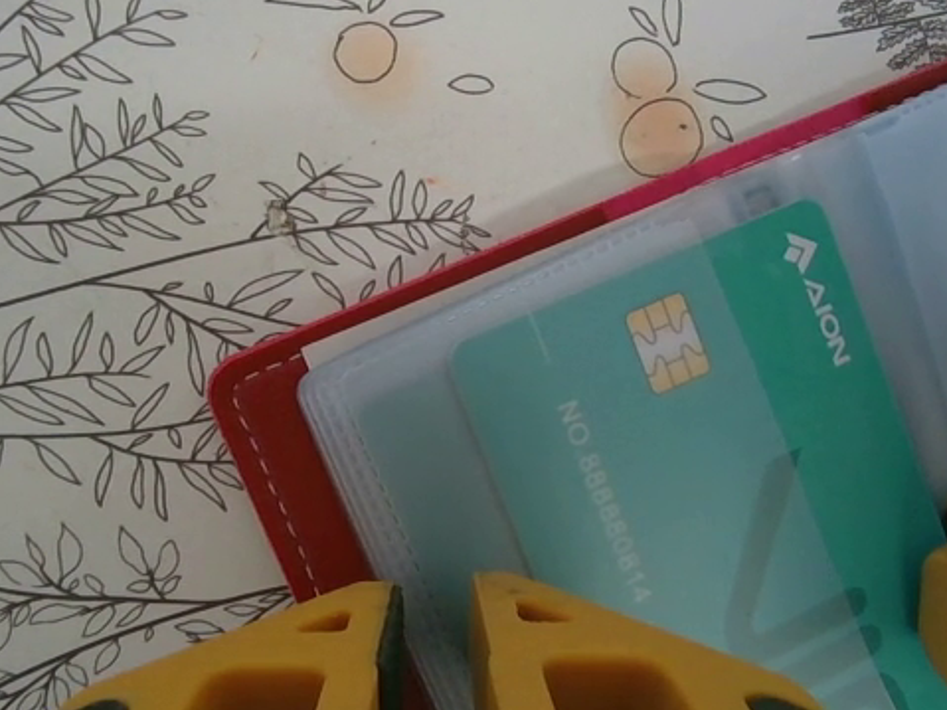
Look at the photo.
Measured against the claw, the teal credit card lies right.
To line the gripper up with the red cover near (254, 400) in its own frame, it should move 2.3 cm to the left and 2.1 cm up.
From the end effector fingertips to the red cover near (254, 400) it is 3.5 cm.
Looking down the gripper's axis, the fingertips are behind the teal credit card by 1.4 cm.
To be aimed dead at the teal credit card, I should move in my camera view up.
